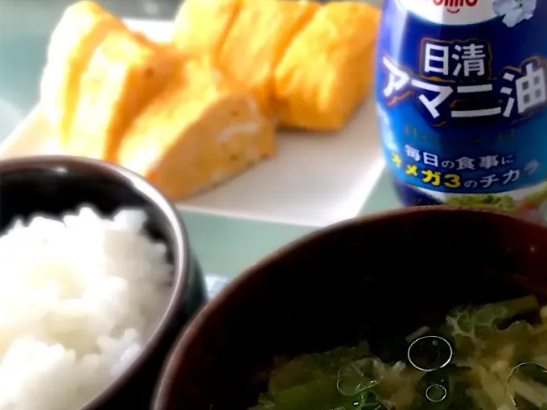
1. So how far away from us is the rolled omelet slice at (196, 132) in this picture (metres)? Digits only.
0.418
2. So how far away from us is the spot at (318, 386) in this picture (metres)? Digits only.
0.308
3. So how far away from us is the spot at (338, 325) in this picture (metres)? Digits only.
0.321
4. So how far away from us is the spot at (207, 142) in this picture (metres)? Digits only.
0.425
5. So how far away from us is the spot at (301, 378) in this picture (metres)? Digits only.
0.313
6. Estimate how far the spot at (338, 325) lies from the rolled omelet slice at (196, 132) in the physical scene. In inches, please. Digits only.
4.9
